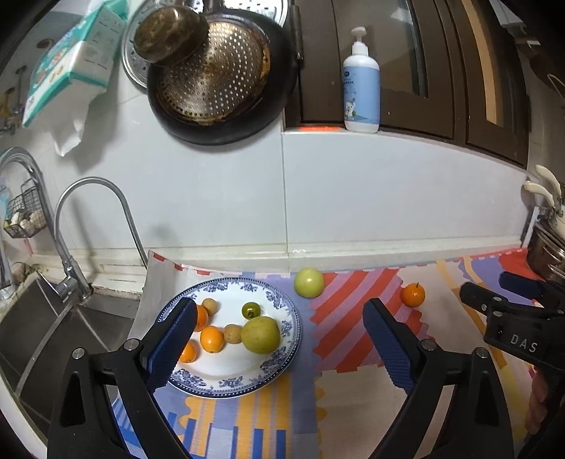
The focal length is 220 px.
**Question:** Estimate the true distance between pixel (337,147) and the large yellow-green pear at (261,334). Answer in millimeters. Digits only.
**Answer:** 271

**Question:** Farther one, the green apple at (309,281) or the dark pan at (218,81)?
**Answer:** green apple

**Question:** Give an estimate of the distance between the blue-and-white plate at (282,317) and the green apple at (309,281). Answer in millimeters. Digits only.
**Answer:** 69

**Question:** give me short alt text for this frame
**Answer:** Robot gripper view of fruit on a kitchen counter beside a metal sink.

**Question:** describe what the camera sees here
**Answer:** A kitchen counter with a colorful patterned covering holds a plate of mixed fruit and two loose fruits, with a sink on the left, pans hanging on a white tiled wall, and black gripper fingers in the foreground.

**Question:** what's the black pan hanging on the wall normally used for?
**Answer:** It's normally used for frying or cooking food on a stove.

